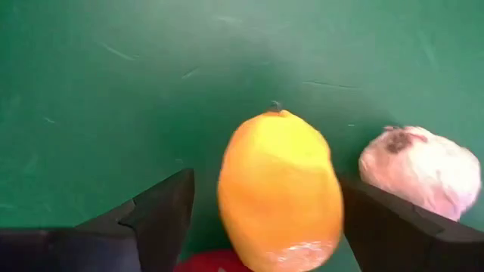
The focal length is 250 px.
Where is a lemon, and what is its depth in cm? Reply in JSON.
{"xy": [280, 193], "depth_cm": 8.0}
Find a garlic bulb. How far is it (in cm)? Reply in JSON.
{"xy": [420, 170], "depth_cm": 8.6}
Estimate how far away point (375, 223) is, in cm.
7.7
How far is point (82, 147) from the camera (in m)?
0.125
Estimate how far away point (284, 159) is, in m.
0.080
